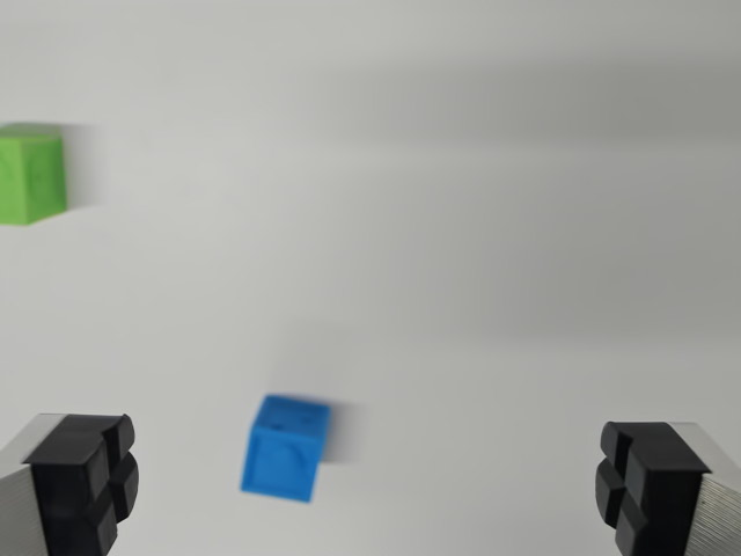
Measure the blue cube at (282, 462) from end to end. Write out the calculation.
Real span ≈ 7.2 cm
Endpoints: (276, 496), (295, 400)
Apparent span = √((295 - 276)² + (496 - 400)²) = 98 px
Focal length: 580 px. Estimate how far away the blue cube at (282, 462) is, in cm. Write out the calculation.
Depth = focal length × real span / apparent span = 580 × 7.2 / 98 = 42.6 cm
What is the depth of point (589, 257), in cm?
43.8
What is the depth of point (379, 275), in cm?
44.3
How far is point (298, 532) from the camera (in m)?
0.505
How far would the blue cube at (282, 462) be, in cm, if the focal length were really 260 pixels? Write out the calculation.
Depth = focal length × real span / apparent span = 260 × 7.2 / 98 = 19.1 cm
